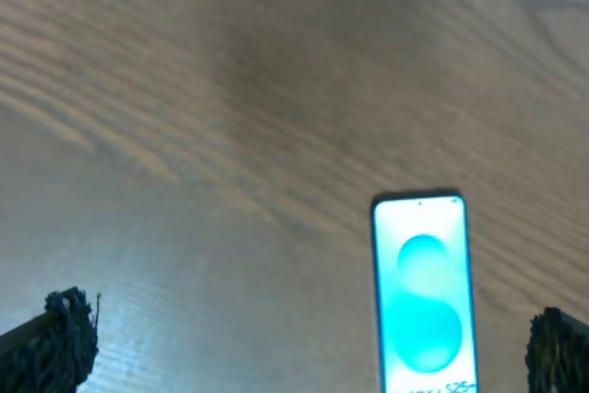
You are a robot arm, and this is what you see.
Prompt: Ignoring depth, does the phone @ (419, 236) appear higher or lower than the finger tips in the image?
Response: Higher.

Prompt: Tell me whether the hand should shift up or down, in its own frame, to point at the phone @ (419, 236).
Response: Down.

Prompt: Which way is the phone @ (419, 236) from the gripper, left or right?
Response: Right.

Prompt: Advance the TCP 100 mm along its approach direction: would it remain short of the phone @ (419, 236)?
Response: Yes.

